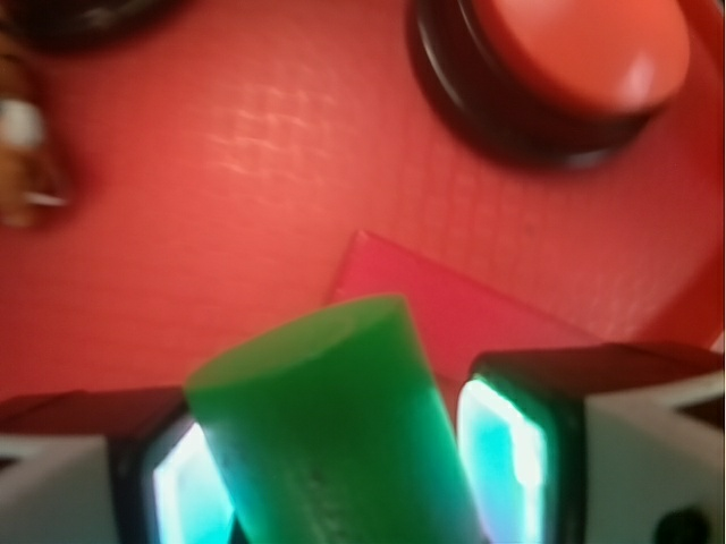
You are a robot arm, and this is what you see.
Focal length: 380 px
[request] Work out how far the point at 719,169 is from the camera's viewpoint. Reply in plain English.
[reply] 13.4 centimetres from the camera.
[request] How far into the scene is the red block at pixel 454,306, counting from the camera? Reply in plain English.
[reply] Looks like 11.9 centimetres.
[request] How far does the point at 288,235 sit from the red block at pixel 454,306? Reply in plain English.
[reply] That's roughly 5.7 centimetres.
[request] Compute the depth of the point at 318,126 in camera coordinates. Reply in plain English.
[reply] I'd estimate 11.9 centimetres.
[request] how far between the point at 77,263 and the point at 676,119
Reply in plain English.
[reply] approx 22.2 centimetres
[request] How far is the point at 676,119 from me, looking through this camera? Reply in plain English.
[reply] 13.1 centimetres or so.
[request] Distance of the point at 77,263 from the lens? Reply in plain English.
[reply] Roughly 11.4 centimetres.
